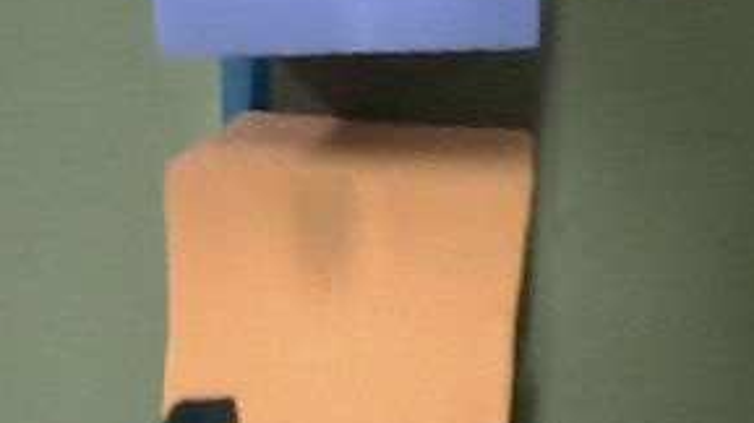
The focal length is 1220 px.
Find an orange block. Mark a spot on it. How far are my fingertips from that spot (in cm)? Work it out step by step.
Where the fingertips would meet: at (607, 421), depth ~ 15.9 cm
Orange block: at (345, 257), depth ~ 19.3 cm
Forward = object depth - fingertip depth = 19.3 - 15.9 = 3.4 cm
Right of the fingertips ~ -3.9 cm
Down from the fingertips ~ -1.8 cm
Straight-line distance = sqrt(forward**2 + right**2 + down**2) = sqrt(3.4**2 + (-3.9)**2 + (-1.8)**2) = 5.5 cm
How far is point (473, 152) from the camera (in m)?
0.212
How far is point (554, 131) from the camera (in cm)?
24.4
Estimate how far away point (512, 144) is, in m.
0.227
